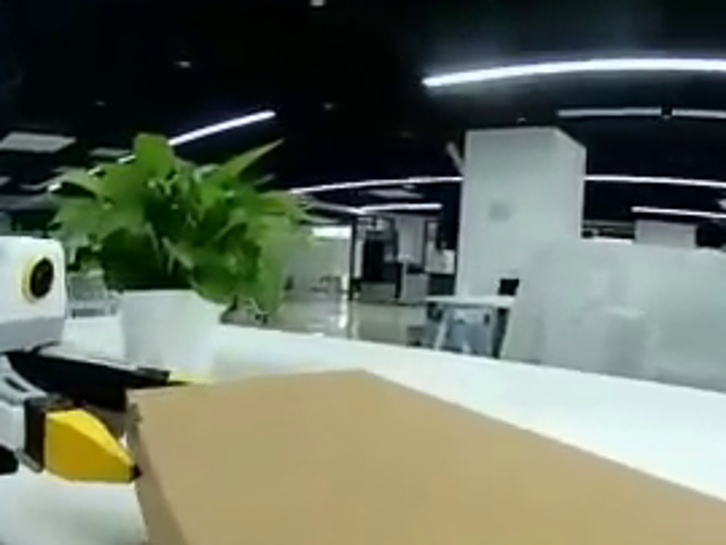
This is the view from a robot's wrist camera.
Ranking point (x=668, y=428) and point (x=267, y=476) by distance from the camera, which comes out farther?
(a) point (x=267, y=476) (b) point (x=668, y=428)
b
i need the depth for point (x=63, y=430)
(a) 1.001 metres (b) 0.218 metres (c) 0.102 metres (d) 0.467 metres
b
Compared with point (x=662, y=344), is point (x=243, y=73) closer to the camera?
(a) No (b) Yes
a
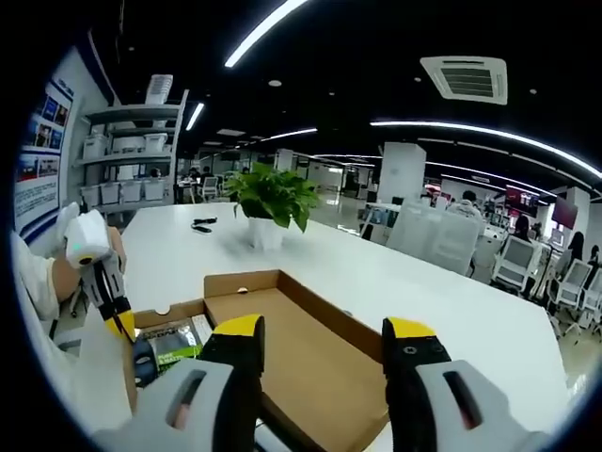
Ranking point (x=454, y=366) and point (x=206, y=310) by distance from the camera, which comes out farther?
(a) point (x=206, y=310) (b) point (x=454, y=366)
a
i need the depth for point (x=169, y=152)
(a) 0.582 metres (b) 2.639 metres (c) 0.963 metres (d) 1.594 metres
d
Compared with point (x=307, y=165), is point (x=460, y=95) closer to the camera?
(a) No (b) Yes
b
